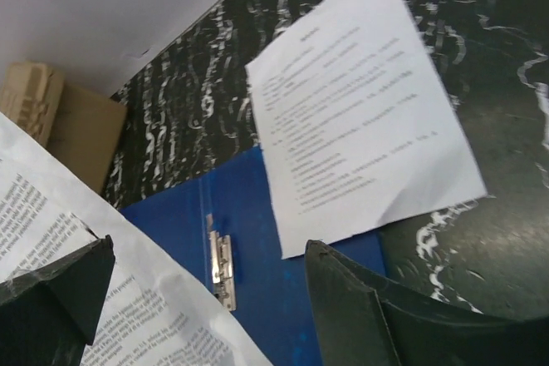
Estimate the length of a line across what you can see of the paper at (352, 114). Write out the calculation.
Actual span ≈ 21.3 cm
Edges: (261, 143), (442, 86)
Span in the image = √((442 − 261)² + (143 − 86)²) = 190 px
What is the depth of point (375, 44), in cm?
38.1
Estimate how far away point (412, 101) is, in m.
0.343
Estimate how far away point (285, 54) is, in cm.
47.6
